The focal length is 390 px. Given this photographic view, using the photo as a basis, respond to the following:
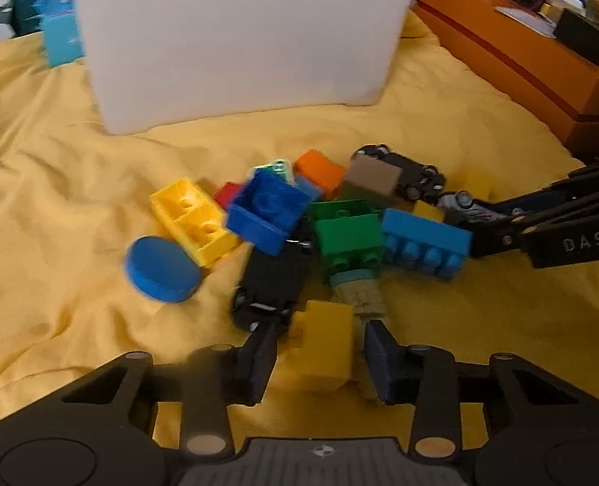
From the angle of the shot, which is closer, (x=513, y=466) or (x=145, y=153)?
(x=513, y=466)

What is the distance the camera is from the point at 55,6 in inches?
12.86

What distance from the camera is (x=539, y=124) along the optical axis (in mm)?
337

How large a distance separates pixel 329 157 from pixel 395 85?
0.148 metres

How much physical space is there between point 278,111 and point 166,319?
0.194m

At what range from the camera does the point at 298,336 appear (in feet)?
0.520

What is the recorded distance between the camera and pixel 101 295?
18.3 centimetres

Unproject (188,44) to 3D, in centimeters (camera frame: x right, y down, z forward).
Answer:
(-7.8, -13.6, 23.5)

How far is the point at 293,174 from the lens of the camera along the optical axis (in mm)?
234

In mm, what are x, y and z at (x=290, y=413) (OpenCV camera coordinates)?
(-4, 74, 158)

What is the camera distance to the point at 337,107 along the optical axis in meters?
0.319

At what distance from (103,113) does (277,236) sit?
0.184m

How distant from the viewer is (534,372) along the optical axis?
0.080 m

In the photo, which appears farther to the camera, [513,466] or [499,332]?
[499,332]

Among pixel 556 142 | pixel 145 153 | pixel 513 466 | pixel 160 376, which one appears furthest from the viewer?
pixel 556 142

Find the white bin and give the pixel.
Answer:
[242, 29]

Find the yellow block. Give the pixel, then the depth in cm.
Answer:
(324,344), 15.1 cm

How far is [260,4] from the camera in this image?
22.6 centimetres

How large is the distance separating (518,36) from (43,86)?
1.706ft
